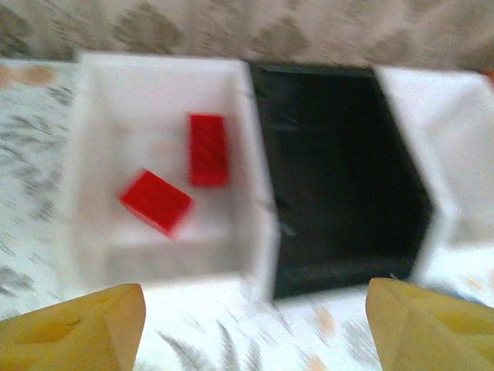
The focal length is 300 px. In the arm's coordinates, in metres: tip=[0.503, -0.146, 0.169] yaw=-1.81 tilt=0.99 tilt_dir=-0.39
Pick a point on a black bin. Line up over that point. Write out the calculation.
Black bin: pixel (339, 170)
Where the gripper would land: (212, 331)
Gap right in the image ≈ 0.119 m
Gap up in the image ≈ 0.144 m
Image right, in the arm's axes = (cos(yaw), sin(yaw)) = (cos(-1.81), sin(-1.81)) = (-0.237, -0.972)
Image up, in the arm's axes = (-sin(yaw), cos(yaw)) = (0.972, -0.237)
Move = gap right × image right + gap up × image up = 0.119 × (-0.237, -0.972) + 0.144 × (0.972, -0.237) = (0.112, -0.150) m
Goal = tip + move = (0.503, -0.146) + (0.112, -0.150) = (0.615, -0.296) m
Length of the move = √(0.112² + (-0.150)²) = 0.187 m
Lined up before moving (within 0.02 m)? 0.187 ≥ 0.02, so no
